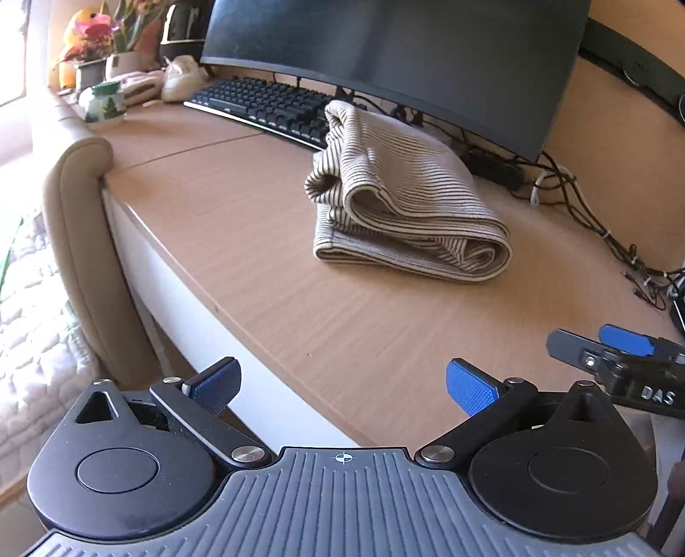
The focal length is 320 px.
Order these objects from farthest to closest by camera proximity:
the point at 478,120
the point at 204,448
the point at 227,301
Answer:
the point at 478,120, the point at 227,301, the point at 204,448

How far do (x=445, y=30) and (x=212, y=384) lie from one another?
1.614 feet

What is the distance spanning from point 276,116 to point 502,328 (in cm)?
45.5

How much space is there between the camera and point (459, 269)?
0.870 ft

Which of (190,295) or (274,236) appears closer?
(190,295)

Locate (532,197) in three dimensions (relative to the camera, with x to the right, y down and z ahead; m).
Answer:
(0.342, -0.147, 0.487)

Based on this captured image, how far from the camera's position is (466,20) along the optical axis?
1.009 ft

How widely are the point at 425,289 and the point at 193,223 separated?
21.7 centimetres

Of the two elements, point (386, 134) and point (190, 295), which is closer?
point (190, 295)

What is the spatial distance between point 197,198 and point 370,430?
0.276m

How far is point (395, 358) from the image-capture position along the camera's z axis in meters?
0.203

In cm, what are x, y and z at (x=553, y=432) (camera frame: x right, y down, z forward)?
(5.1, 3.7, 5.8)

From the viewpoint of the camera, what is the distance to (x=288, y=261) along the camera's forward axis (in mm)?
255

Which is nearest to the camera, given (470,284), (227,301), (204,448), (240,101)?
(204,448)

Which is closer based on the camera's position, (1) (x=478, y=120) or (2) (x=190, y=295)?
(2) (x=190, y=295)

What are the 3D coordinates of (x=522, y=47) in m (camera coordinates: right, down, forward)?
(0.228, -0.297, 0.277)

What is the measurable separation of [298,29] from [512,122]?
1.431 feet

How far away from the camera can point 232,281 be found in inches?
8.93

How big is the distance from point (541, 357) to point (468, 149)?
1.418 feet

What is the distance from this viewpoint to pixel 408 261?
255mm

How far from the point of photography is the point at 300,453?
2.39 inches

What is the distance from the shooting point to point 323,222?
25.4cm

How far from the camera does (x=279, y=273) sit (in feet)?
0.798
